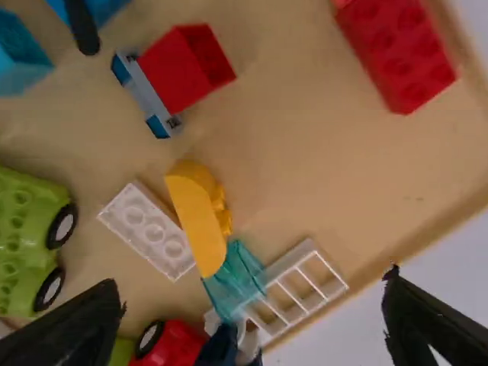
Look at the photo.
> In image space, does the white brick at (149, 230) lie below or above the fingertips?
In the photo, the white brick at (149, 230) is above the fingertips.
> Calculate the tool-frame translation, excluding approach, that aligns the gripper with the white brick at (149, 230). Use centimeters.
The gripper should go 6.3 cm left and 3.3 cm down.
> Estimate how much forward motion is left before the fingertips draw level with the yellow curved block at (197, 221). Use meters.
0.067 m.
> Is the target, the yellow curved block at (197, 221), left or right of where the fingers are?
For the yellow curved block at (197, 221), it's left.
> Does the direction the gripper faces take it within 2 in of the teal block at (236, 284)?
no
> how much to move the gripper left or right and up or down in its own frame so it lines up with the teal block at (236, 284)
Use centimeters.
Aligning the claw with the teal block at (236, 284) in the gripper's frame takes 0.9 cm left and 6.5 cm down.
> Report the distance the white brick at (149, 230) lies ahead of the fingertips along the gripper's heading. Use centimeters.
8.3 cm ahead.
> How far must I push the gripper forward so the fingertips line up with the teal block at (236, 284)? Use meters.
0.071 m along the approach axis.
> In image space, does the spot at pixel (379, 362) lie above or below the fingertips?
In the 2D image, the spot at pixel (379, 362) is below the fingertips.
